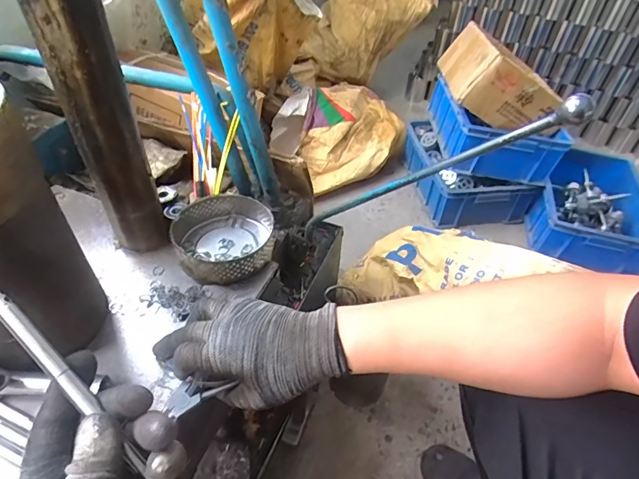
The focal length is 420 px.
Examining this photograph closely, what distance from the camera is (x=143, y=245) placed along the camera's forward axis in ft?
1.786

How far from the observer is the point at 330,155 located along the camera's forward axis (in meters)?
1.343

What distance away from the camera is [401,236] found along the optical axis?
1001 millimetres

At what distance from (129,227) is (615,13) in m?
1.844

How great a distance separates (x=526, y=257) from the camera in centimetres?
77.5

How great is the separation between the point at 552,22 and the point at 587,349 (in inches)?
64.24

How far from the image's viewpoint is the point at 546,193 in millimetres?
1223

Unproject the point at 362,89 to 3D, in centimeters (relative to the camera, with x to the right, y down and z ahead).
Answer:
(15.1, -52.2, 145.8)

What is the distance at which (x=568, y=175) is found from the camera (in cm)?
129.3

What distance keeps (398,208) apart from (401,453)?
2.417 ft

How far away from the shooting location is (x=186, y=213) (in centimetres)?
55.7

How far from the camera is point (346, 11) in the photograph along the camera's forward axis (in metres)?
1.597

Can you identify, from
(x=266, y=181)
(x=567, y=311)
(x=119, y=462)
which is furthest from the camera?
(x=266, y=181)

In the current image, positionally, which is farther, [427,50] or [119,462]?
[427,50]

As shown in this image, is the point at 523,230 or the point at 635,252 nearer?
the point at 635,252

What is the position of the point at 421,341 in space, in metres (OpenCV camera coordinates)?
(0.089, 0.089, 0.366)

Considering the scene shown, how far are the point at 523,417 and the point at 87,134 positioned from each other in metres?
0.514

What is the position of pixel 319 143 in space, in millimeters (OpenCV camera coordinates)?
(-1, -307, 1347)

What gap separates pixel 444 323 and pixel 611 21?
1.759 metres

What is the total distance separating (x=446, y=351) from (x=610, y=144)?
1.830 metres

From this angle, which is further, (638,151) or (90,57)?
(638,151)

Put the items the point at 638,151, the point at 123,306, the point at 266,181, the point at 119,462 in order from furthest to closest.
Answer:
1. the point at 638,151
2. the point at 266,181
3. the point at 123,306
4. the point at 119,462

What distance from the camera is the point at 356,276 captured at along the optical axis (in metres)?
1.026
